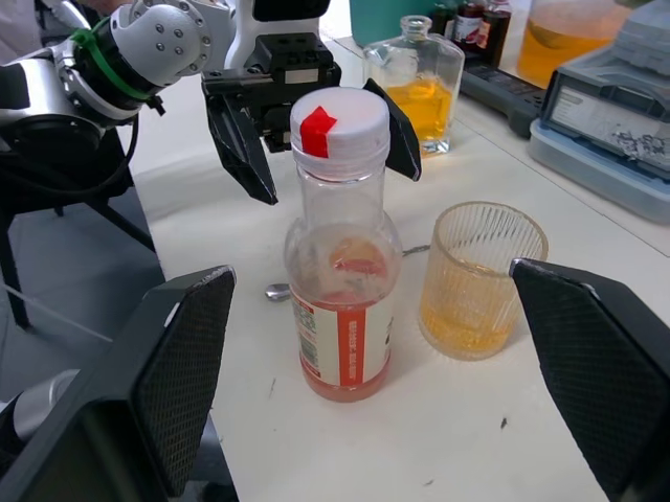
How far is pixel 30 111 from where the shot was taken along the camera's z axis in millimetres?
289

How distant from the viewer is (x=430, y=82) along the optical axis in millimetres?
411

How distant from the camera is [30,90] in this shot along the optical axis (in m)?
0.292

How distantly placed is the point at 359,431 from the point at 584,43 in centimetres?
54.9

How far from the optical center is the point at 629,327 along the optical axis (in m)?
0.065

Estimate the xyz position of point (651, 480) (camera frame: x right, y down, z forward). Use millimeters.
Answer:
(49, 36, 62)

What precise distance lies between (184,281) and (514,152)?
473mm

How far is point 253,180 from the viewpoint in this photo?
18.3 centimetres

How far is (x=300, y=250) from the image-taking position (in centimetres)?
19.1

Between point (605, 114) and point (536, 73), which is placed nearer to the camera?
point (605, 114)

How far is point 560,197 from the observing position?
1.359 ft

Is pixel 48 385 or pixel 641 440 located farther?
pixel 48 385

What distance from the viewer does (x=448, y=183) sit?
43.7cm

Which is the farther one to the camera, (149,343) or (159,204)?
(159,204)

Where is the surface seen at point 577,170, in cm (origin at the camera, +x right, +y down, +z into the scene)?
(24.7, -7.8, 41.5)

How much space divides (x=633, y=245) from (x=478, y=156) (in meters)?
0.181

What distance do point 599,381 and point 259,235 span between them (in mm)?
337
